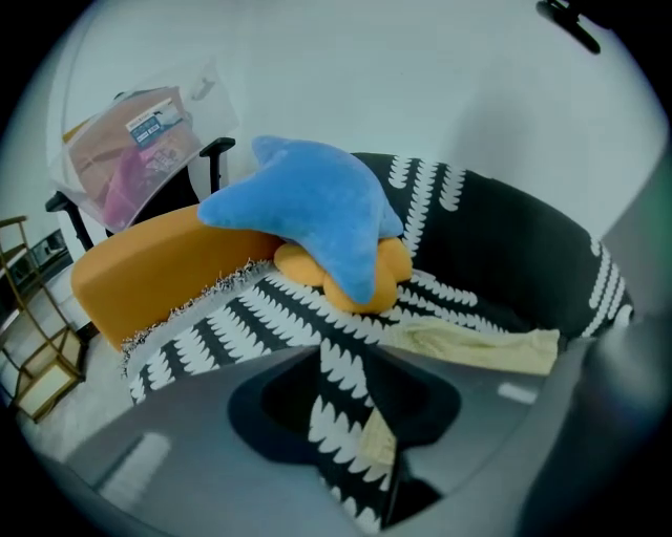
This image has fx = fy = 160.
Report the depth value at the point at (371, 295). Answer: It's roughly 22.7 cm from the lens.
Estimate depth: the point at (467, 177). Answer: Approximately 27.2 cm.
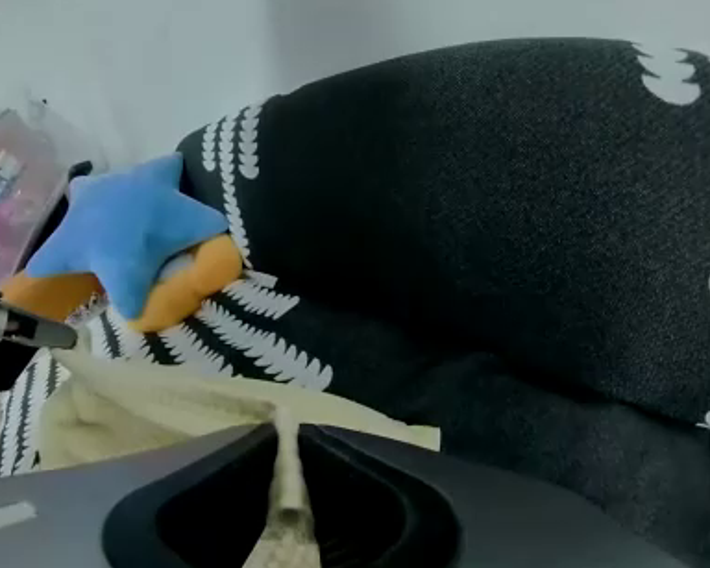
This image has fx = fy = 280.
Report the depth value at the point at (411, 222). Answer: It's roughly 26.7 cm from the lens.
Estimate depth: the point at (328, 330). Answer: Approximately 30.9 cm.
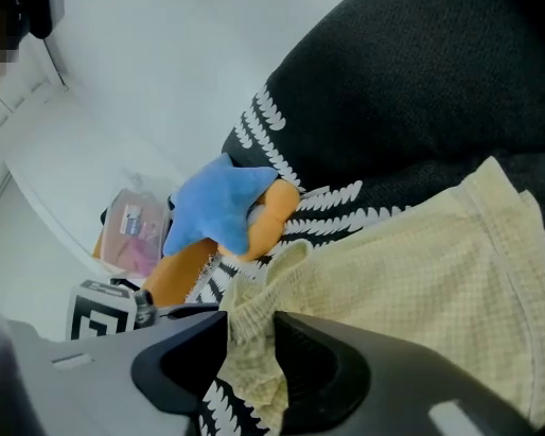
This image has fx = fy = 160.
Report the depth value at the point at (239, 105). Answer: It's roughly 42.7 cm from the lens.
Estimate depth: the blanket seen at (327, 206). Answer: Approximately 29.9 cm.
